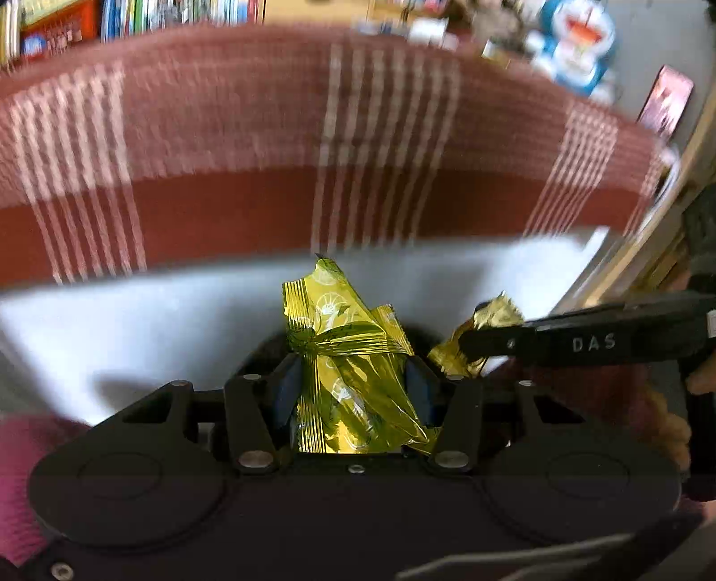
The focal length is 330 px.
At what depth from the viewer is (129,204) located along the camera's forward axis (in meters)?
0.178

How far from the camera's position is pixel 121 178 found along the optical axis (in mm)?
165

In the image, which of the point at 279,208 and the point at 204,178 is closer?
the point at 204,178

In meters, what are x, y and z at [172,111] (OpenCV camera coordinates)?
(-0.105, -0.098, 0.152)

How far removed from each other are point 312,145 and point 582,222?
0.323 m

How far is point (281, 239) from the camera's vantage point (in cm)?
23.9

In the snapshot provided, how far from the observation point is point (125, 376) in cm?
38.2

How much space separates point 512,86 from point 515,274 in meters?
0.308

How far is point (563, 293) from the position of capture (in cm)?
54.5

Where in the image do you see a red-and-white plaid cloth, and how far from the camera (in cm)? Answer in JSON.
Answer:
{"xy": [250, 147], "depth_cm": 18.3}

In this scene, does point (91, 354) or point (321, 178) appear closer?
point (321, 178)

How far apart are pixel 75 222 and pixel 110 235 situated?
30 mm

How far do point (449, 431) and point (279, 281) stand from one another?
29.3 cm

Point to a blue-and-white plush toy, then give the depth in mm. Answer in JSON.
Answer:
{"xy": [577, 40], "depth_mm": 418}

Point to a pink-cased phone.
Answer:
(666,100)

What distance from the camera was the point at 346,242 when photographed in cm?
25.9

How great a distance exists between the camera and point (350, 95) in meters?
0.178

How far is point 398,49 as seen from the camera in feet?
0.567

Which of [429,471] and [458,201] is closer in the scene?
[429,471]

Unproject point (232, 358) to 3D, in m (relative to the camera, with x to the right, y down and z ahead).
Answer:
(-0.163, 0.101, 0.412)
